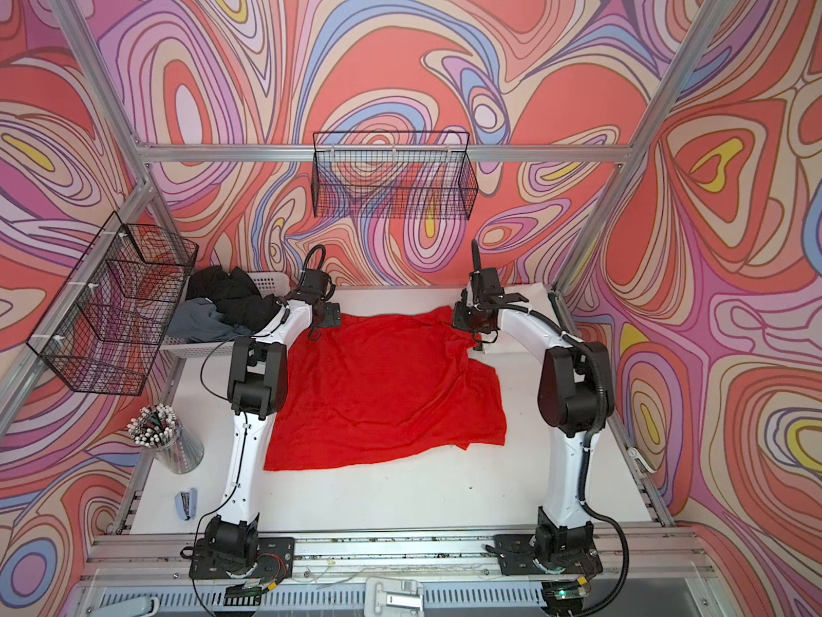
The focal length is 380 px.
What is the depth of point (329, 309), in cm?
104.1
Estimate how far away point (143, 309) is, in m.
0.955
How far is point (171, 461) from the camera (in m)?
0.816
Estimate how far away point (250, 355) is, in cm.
69.6
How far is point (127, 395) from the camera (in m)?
0.703
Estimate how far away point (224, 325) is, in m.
1.020
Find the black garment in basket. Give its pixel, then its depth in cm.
(238, 296), 107.9 cm
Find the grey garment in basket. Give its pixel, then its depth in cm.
(193, 321), 101.3 cm
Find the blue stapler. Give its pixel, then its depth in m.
(187, 502), 0.799 m
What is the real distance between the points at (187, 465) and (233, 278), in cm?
52.8
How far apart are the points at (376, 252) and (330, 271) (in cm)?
16.8
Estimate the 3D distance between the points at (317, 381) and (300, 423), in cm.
12.2
